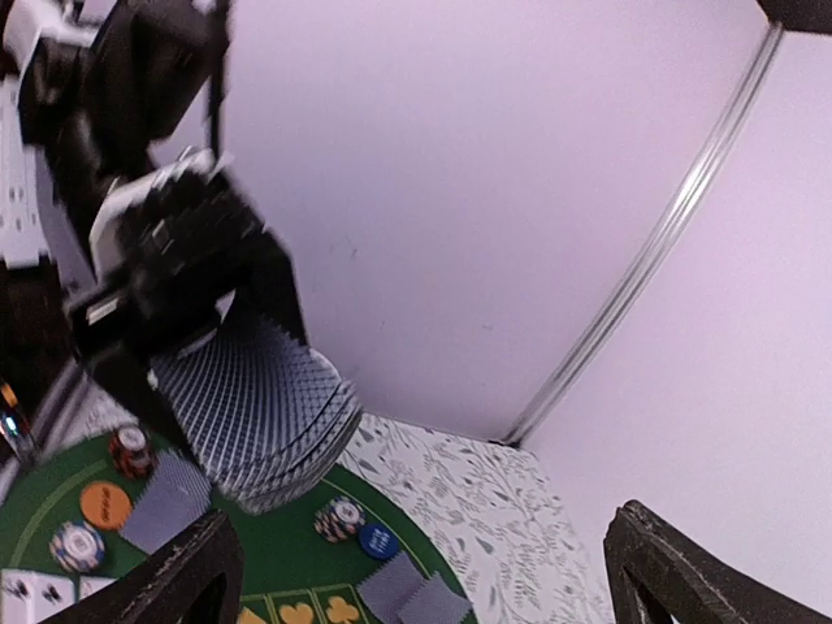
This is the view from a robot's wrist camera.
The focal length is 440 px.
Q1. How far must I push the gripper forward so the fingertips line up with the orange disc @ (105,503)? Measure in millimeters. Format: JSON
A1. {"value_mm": 138}

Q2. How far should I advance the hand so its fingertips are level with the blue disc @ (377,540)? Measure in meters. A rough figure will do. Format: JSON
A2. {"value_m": 0.23}

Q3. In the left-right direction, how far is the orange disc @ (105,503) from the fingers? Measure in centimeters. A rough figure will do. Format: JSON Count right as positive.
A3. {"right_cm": -28}

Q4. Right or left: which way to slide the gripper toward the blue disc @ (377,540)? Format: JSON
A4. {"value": "left"}

